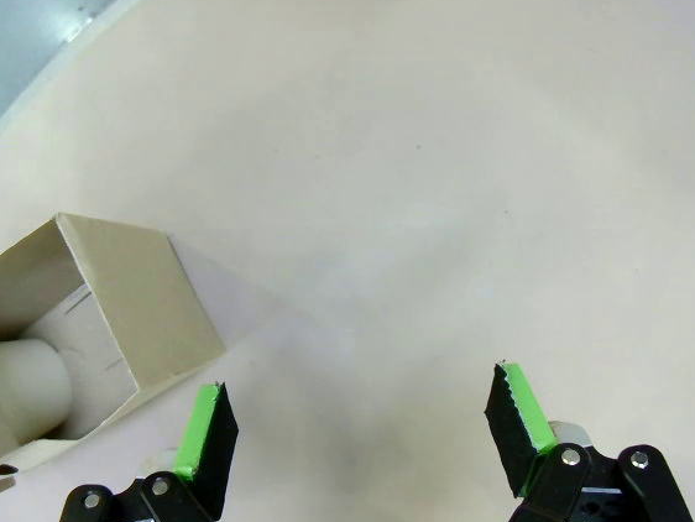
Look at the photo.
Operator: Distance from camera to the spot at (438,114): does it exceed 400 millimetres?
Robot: No
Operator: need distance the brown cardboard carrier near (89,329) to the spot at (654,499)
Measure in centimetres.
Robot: approx 29.9 centimetres
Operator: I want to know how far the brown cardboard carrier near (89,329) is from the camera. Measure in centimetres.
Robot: Estimated at 25.6 centimetres.
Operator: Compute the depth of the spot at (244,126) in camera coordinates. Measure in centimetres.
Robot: Roughly 25.5 centimetres from the viewpoint.
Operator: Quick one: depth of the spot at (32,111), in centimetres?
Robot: Its depth is about 27.9 centimetres.
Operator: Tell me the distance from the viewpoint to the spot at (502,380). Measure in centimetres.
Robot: 12.0 centimetres.
